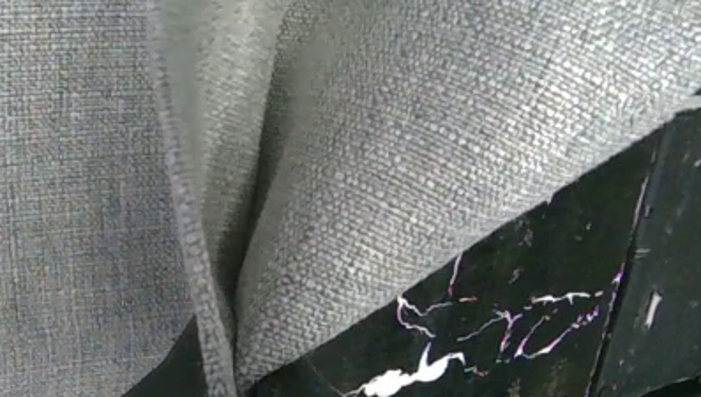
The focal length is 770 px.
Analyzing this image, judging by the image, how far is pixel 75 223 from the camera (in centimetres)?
14.3

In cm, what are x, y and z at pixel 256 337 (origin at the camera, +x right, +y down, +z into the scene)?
(-1.4, 2.0, 11.0)

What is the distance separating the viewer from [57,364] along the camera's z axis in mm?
153

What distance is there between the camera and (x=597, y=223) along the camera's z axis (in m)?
0.242

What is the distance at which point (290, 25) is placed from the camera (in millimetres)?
133

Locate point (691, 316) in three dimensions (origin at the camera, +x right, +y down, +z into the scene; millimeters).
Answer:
(125, 44, 298)

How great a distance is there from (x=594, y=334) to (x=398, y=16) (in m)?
0.173

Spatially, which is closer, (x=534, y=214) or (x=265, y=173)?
(x=265, y=173)

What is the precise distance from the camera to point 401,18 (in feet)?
0.407

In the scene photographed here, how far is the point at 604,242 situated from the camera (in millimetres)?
247

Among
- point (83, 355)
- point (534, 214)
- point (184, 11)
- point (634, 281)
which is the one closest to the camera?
point (184, 11)

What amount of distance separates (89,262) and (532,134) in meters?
0.087

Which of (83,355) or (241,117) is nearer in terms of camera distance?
(241,117)

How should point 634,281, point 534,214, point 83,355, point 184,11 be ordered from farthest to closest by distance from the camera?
point 634,281
point 534,214
point 83,355
point 184,11

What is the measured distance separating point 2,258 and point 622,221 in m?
0.187

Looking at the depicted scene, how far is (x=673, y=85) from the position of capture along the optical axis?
0.390 feet

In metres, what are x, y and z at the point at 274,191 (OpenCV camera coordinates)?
(-0.013, -0.001, 0.129)

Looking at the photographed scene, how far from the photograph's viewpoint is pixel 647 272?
0.272 meters

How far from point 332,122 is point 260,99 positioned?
16mm

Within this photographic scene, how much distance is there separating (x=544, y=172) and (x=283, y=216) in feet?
0.132

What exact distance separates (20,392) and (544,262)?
0.152 metres

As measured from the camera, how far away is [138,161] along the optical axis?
146 mm

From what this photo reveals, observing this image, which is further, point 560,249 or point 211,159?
point 560,249
